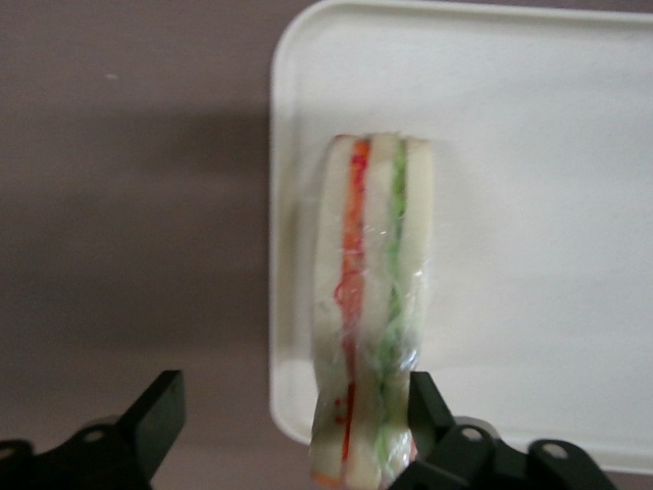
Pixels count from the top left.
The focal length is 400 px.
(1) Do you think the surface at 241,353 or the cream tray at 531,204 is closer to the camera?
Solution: The cream tray at 531,204.
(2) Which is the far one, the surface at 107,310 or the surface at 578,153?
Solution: The surface at 107,310.
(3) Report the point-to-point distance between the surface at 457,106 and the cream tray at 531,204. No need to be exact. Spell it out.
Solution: Sixty-eight millimetres.
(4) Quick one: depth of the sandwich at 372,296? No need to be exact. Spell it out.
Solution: One hundred forty-nine millimetres.
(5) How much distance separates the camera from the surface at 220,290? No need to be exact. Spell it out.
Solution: Two hundred forty-five millimetres.
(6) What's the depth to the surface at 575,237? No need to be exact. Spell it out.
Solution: Two hundred twenty-two millimetres.
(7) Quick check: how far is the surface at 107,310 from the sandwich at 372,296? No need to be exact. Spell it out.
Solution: One hundred ninety-three millimetres.
